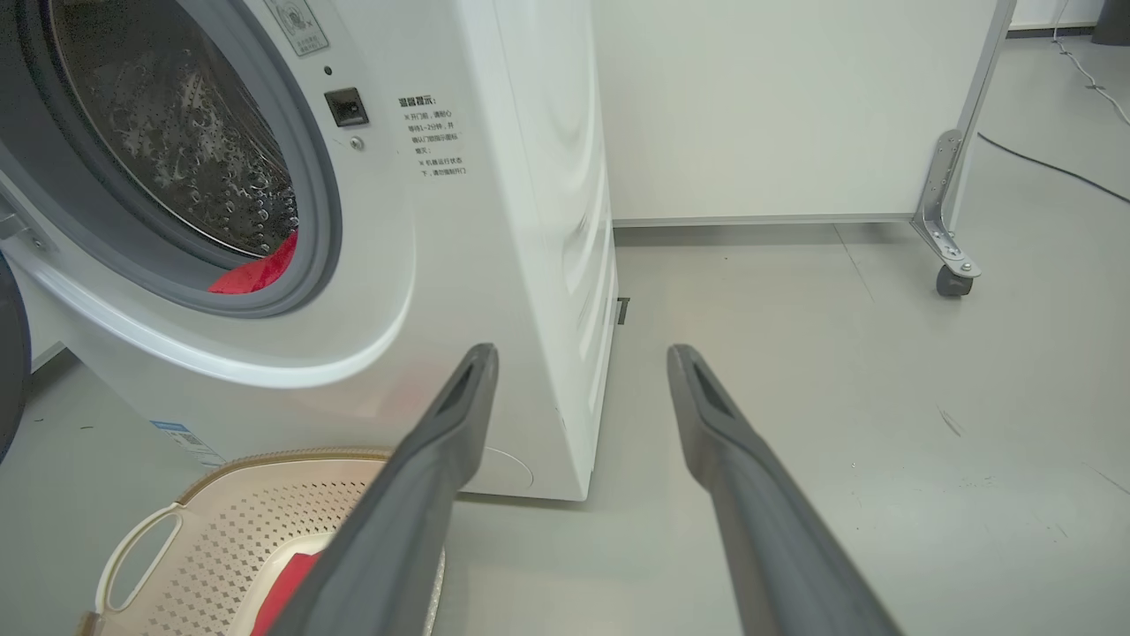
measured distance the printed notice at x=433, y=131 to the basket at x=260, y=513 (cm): 47.0
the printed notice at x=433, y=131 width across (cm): 3.2
